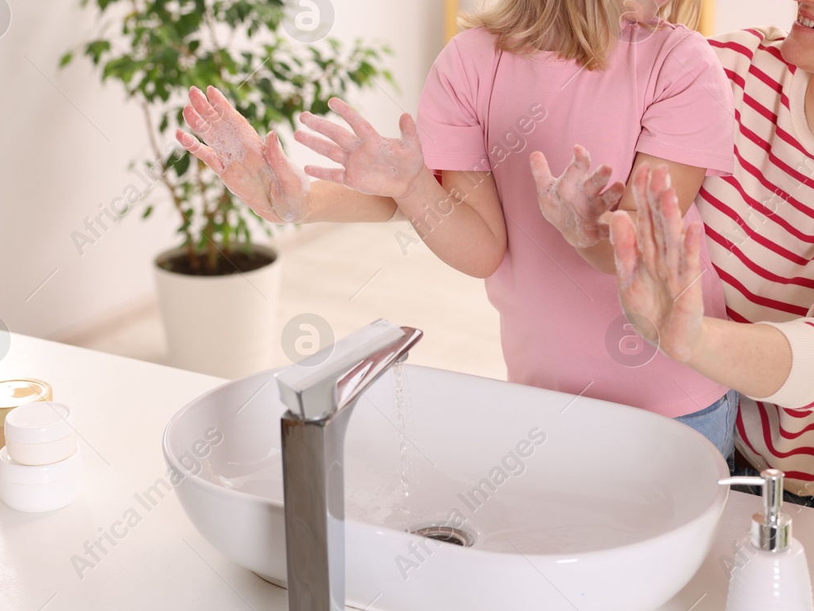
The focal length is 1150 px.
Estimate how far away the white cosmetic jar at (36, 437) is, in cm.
105.9
